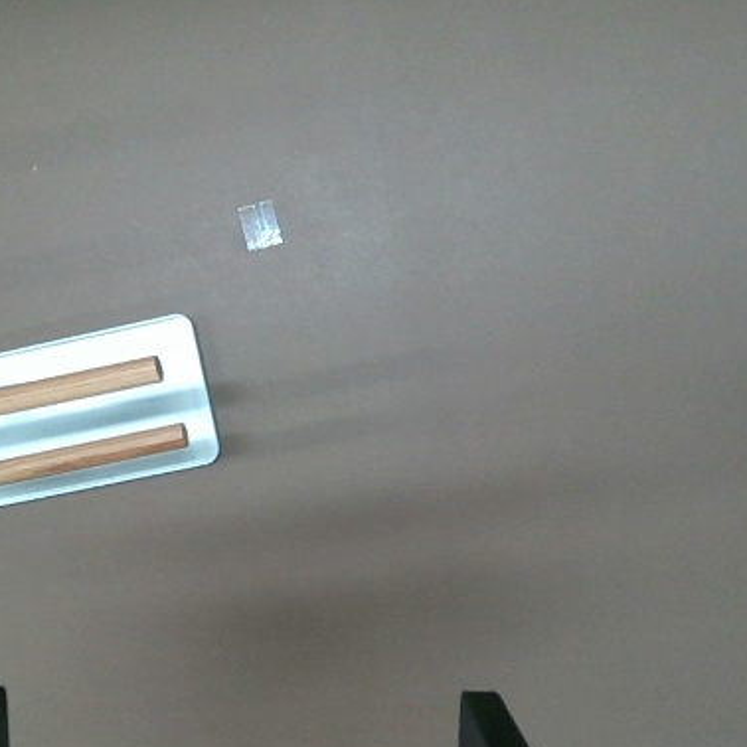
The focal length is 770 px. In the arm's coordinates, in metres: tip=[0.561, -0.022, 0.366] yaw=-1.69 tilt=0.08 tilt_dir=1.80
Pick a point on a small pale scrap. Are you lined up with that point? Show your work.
Small pale scrap: at (259, 220)
Going straight down, the gripper lands at: (312, 443)
Error right in the picture ~ -0.033 m
Error up in the picture ~ 0.152 m
Picture right, in the arm's axes = (cos(yaw), sin(yaw)) = (cos(-1.69), sin(-1.69)) = (-0.119, -0.993)
Picture up, in the arm's axes = (-sin(yaw), cos(yaw)) = (0.993, -0.119)
Move = error right * picture right + error up * picture up = -0.033 * (-0.119, -0.993) + 0.152 * (0.993, -0.119) = (0.155, 0.015) m
Target = tip + move = (0.561, -0.022) + (0.155, 0.015) = (0.716, -0.007) m
Length of the move = sqrt(0.155**2 + 0.015**2) = 0.156 m
Lined up (within 0.02 m)? 0.156 >= 0.02, so no
